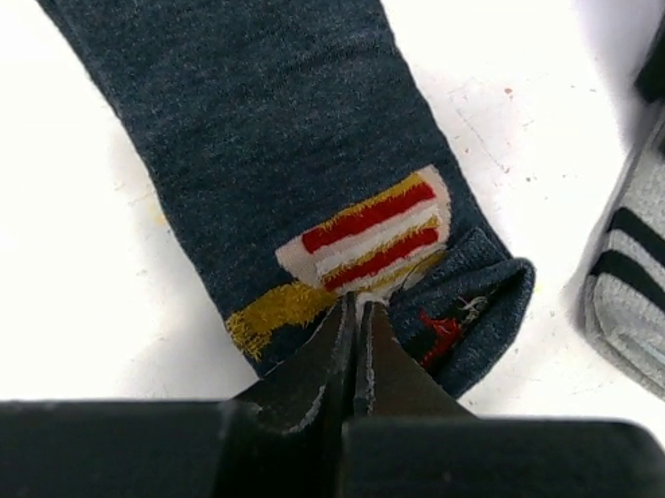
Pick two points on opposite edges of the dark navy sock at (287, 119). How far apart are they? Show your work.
Real span ≈ 7.9 cm
Edges: (159, 196), (399, 54)
Span in pixels = √((399 − 159)² + (196 − 54)²) = 279 px
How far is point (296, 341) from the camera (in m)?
0.141
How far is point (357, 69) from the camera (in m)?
0.149
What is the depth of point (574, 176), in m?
0.195
